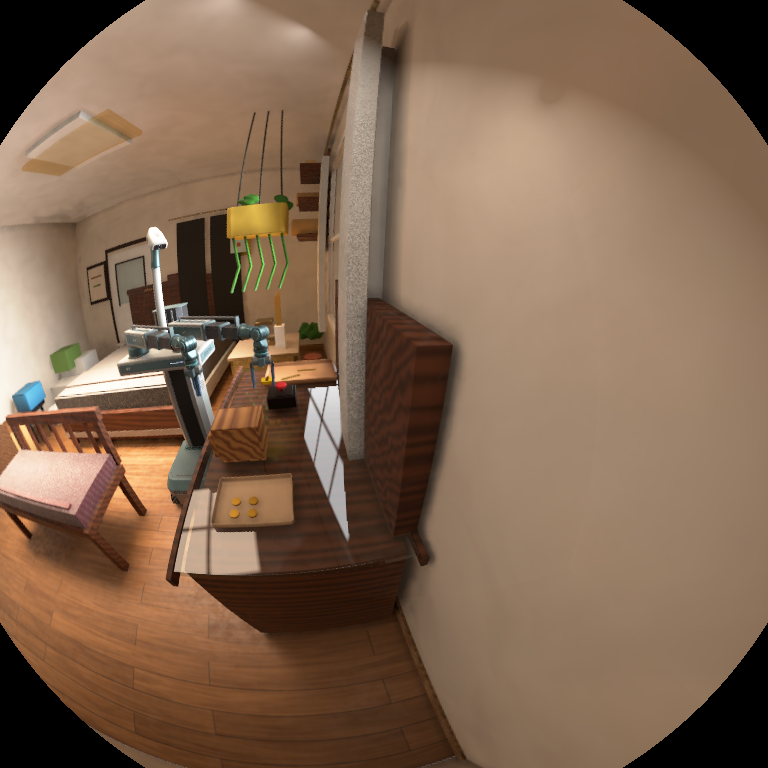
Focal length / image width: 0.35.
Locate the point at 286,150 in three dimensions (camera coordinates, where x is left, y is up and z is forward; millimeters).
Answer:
(1152, 2760, 2237)

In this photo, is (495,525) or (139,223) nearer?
(495,525)

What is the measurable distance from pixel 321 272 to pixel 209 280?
2.31 m

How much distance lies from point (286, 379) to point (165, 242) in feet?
3.56

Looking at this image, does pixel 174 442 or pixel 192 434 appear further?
pixel 174 442

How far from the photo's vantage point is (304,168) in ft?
6.84

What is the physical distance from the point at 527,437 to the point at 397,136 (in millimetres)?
862

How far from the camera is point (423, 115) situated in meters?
0.41

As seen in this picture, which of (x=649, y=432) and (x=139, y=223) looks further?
(x=139, y=223)

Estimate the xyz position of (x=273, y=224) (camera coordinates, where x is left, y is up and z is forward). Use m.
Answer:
(0.829, 1.197, 1.687)

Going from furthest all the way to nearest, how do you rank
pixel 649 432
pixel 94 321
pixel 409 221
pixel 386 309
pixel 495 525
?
pixel 94 321
pixel 386 309
pixel 409 221
pixel 495 525
pixel 649 432

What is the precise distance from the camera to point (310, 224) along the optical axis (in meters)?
2.36

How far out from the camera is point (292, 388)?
4.228 feet

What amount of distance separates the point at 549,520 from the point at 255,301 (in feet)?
13.90

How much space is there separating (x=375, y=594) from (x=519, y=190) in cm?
114.3

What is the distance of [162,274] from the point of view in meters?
2.96

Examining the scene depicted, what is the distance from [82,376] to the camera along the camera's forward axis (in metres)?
1.73

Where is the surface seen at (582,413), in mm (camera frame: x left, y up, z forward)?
(-202, -30, 225)

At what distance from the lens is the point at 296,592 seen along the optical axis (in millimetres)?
641

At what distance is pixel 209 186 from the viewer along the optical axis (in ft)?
8.61

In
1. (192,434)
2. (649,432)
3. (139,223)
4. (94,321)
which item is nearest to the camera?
(649,432)

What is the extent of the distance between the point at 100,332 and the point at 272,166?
4027 mm

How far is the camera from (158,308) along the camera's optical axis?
3.703 feet
